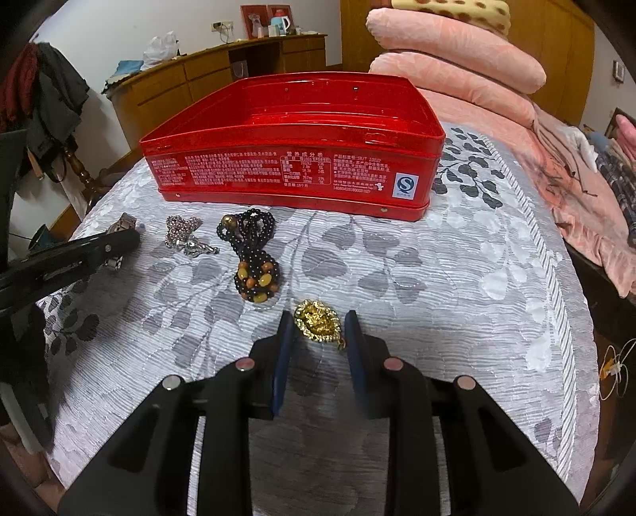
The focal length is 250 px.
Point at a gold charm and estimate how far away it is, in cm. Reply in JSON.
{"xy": [318, 323], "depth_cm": 12.2}
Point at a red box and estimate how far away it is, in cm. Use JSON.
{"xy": [348, 142], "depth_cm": 13.2}
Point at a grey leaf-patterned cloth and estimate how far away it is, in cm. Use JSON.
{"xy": [473, 289], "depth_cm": 13.2}
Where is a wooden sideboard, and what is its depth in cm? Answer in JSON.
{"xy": [146, 99], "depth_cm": 91.4}
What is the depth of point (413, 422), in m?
0.049
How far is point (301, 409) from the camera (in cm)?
9.9
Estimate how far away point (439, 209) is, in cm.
17.8
